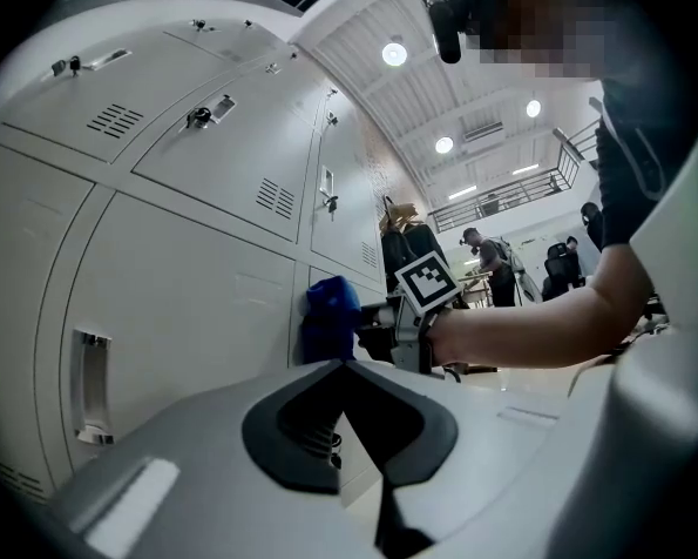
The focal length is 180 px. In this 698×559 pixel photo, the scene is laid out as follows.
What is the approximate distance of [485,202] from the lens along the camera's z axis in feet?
12.905

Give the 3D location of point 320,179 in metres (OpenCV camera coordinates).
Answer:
(-0.067, -0.246, 0.395)

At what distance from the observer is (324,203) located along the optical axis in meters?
0.377

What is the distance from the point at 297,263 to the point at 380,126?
198.15 inches

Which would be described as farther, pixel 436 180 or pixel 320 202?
pixel 436 180

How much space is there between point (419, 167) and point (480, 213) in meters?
2.035

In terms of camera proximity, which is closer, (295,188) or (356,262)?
(295,188)

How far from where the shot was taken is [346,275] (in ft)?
1.232

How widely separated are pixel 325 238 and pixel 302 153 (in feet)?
0.747

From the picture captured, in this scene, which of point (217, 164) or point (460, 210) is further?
point (460, 210)

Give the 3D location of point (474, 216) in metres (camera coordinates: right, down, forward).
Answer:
(3.377, -1.667, 4.067)

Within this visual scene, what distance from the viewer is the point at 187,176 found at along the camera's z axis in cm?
15.6

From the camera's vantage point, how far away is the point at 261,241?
232 mm

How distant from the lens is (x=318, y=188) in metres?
0.377

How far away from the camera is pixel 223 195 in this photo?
0.196 meters

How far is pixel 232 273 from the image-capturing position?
19.0 centimetres

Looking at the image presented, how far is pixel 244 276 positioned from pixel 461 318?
0.276 meters

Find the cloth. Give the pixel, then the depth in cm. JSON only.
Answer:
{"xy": [330, 320], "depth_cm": 24.0}
